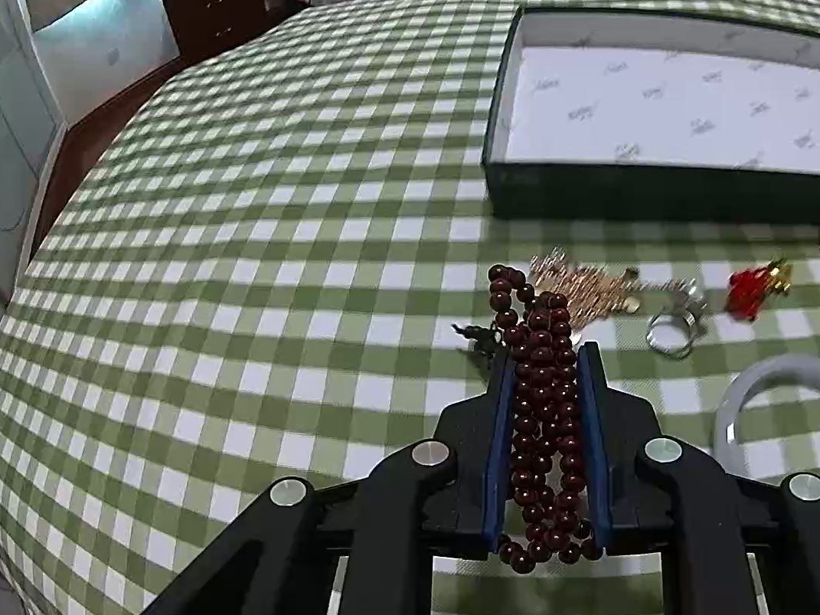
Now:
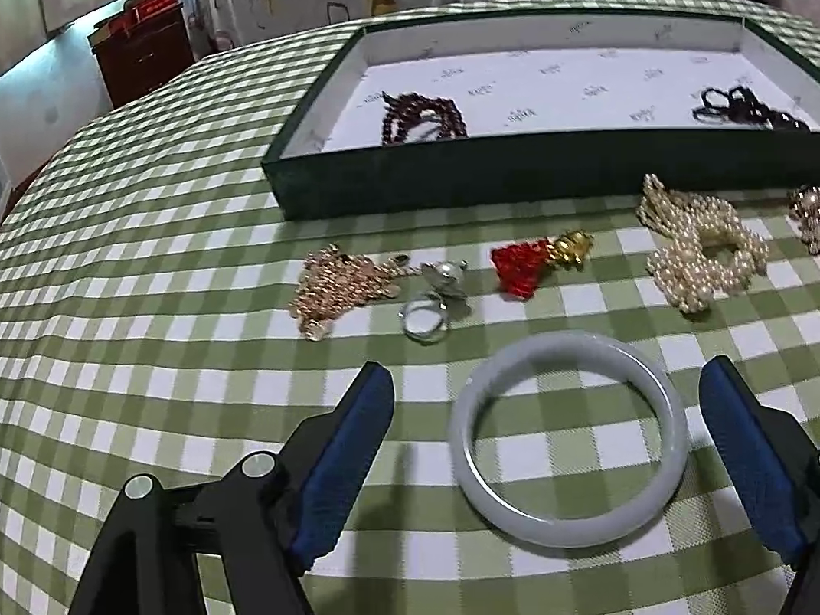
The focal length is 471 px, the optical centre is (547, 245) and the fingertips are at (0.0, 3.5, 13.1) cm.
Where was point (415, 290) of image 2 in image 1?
[653, 306]
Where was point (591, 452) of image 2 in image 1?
[810, 453]
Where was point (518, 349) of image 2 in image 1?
[758, 368]
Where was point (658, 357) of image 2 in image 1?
out of view
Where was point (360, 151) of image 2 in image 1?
[599, 165]
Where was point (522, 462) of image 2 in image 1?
[763, 462]
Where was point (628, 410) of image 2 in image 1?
out of view
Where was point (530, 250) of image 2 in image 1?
[755, 276]
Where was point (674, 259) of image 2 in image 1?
out of view
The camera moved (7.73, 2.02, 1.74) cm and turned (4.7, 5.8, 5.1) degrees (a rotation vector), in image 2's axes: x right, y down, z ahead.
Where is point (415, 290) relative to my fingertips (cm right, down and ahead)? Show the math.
In image 1: (653, 306)
Lens distortion: small
Corrected for the turn = (653, 306) rotated by (-4.7, -5.8, -5.1) degrees = (612, 337)
Parallax in x = 612 - 415 = 197 px
Pixels from centre = 612 - 547 = 65 px
Depth = (focal length · move right - pixels from centre · move ahead) / parallax = (471 · 7.73 - 65 · 1.74) / 197 = (3640.83 - 113.1) / 197 = 3527.73 / 197 = 17.9 cm
Right of the camera ≈ -5.2 cm
Down from the camera ≈ 1.8 cm
Offset = (right, down, depth) - fingertips = (-5.2, 1.8, 17.9) - (0.0, 3.5, 13.1) = (-5.2, -1.7, 4.8) cm
Between the fingers? no
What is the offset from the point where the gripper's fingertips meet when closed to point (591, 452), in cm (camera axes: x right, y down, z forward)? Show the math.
In image 1: (810, 453)
Lens distortion: too large to triangulate
Depth ≈ 12.7 cm
Right of the camera ≈ 1.3 cm
Down from the camera ≈ 6.0 cm
Offset = (right, down, depth) - fingertips = (1.3, 6.0, 12.7) - (0.0, 3.5, 13.1) = (1.3, 2.5, -0.4) cm
Between the fingers? no
